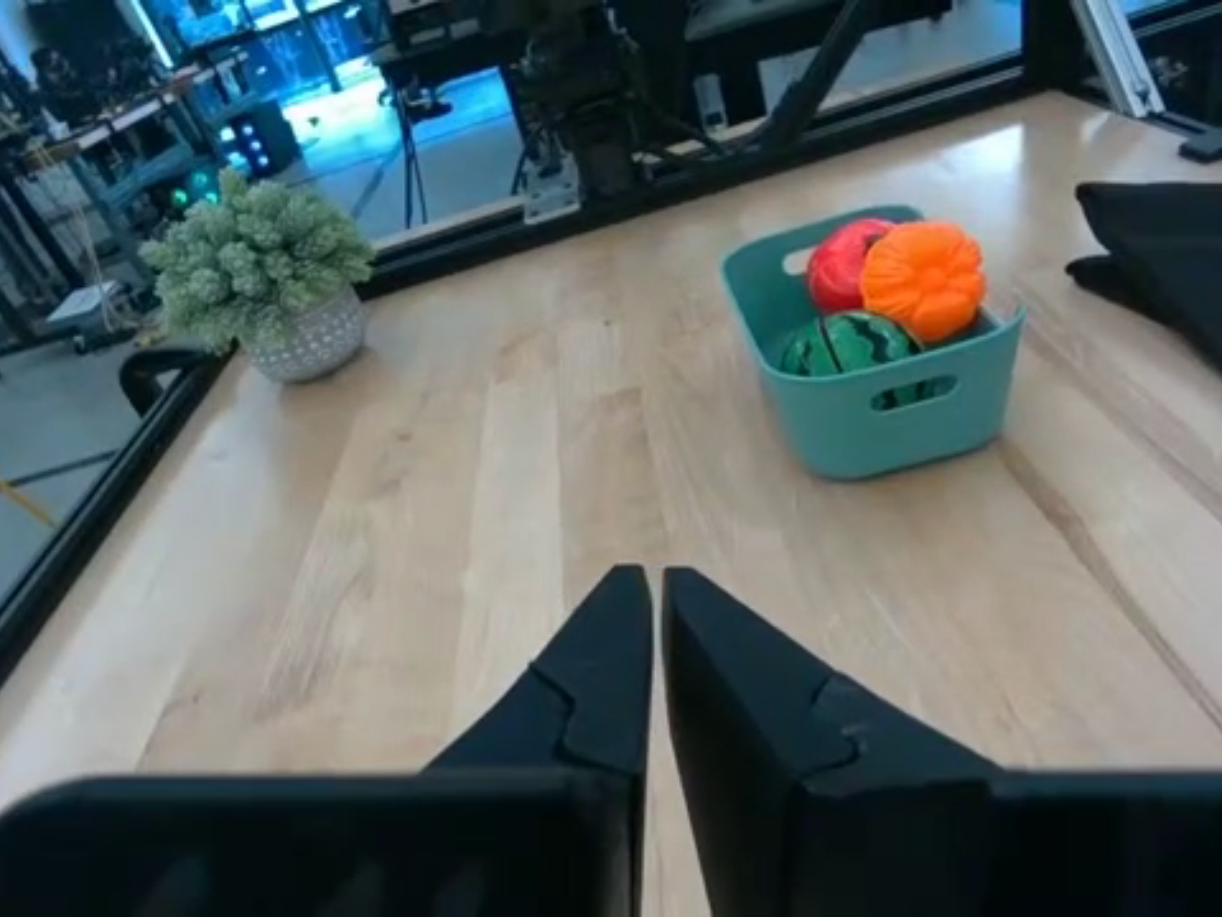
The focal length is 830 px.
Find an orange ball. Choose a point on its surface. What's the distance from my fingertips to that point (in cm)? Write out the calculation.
Where the fingertips would meet: pixel (661, 610), depth ≈ 11.0 cm
Orange ball: pixel (920, 276), depth ≈ 34.9 cm
Forward = object depth - fingertip depth = 34.9 - 11.0 = 23.9 cm
Right of the fingertips ≈ 13.2 cm
Down from the fingertips ≈ -9.9 cm
Total distance = √(forward² + right² + down²) = √(23.9² + 13.2² + (-9.9)²) = 29.0 cm
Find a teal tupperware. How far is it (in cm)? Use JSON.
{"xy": [851, 441], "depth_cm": 31.8}
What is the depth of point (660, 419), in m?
0.436
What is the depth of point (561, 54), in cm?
63.1
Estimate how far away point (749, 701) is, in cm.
7.0
